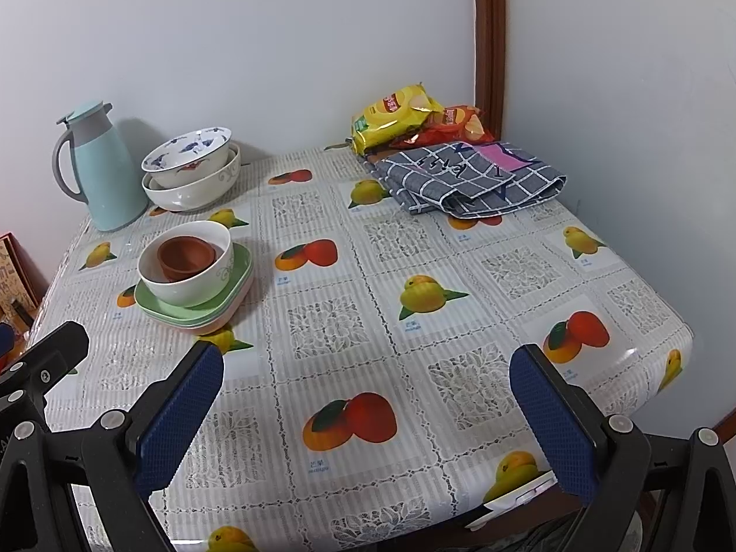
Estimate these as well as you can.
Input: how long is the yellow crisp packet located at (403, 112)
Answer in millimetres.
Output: 163
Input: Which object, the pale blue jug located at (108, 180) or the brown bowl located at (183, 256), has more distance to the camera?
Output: pale blue jug
